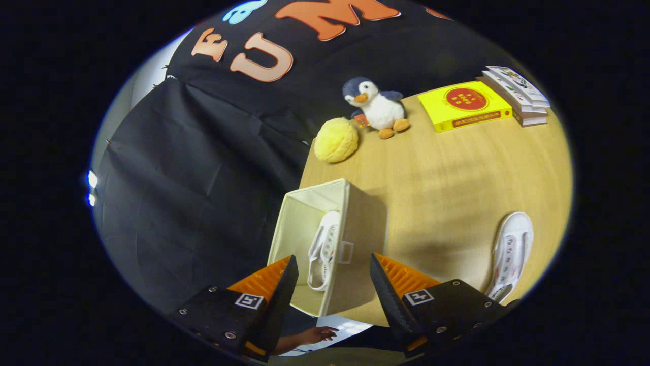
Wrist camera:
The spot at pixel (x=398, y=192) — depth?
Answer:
around 0.377 m
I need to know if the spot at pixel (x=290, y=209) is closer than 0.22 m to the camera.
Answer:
no
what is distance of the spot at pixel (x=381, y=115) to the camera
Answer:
around 0.415 m
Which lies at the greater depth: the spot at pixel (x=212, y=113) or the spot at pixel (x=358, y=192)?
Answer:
the spot at pixel (x=212, y=113)
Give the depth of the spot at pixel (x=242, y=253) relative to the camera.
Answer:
around 0.807 m
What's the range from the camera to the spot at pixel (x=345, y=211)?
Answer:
around 0.245 m
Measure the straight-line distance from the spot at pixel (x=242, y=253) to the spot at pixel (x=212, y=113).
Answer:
around 1.004 m
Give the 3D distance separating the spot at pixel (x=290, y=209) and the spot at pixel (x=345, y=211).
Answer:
around 0.183 m
